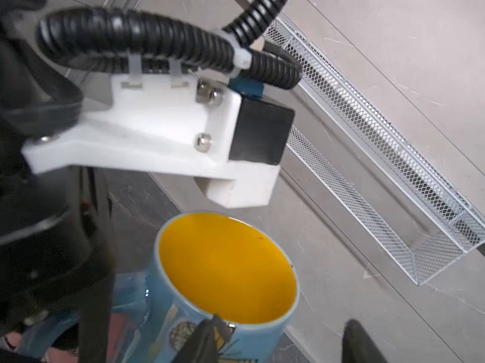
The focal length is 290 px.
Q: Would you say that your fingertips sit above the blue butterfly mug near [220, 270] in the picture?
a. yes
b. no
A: b. no
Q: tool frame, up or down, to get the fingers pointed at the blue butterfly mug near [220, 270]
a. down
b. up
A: a. down
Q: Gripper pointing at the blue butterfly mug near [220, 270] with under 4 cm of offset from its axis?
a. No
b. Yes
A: a. No
